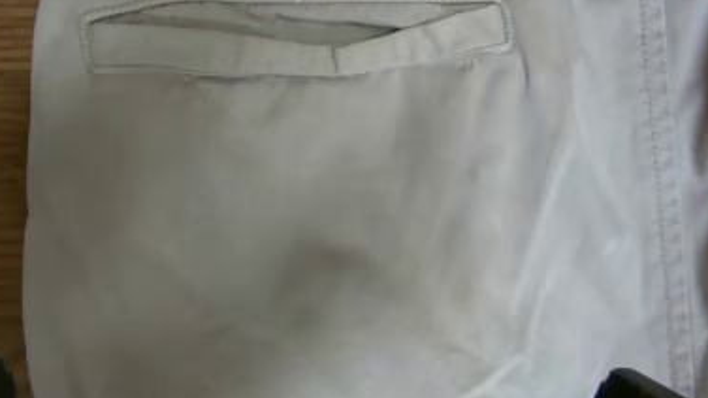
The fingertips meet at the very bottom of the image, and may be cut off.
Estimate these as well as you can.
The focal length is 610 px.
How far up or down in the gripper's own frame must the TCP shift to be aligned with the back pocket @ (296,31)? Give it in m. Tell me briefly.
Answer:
The gripper should go 0.02 meters up.
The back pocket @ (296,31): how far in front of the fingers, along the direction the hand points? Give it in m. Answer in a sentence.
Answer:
In the pointing direction, the distance still to close between the jaws and the back pocket @ (296,31) is 0.15 meters.
